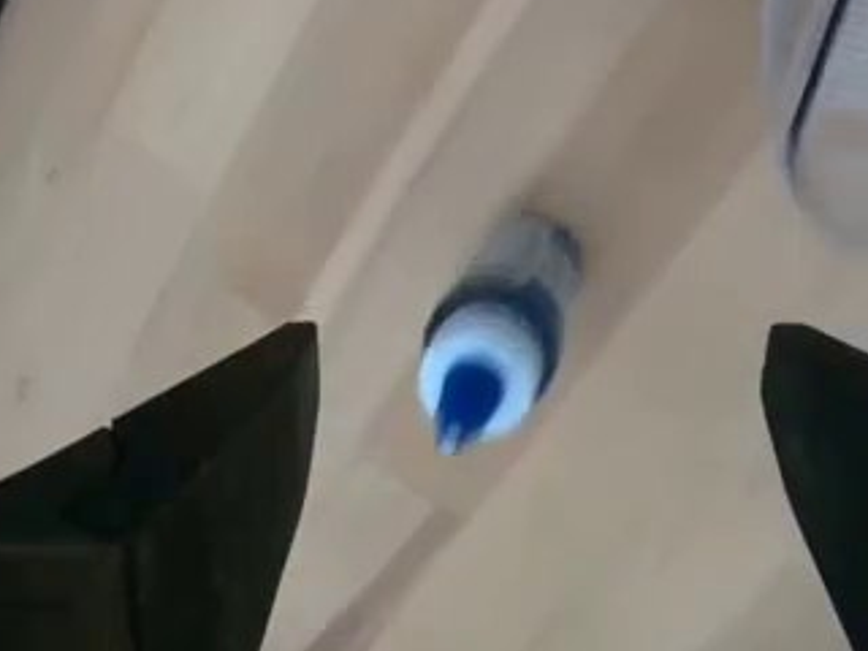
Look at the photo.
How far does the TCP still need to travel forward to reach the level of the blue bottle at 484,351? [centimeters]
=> About 8.1 centimeters.
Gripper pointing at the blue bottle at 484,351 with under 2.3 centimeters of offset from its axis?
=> No.
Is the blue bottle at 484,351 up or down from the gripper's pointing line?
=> Down.
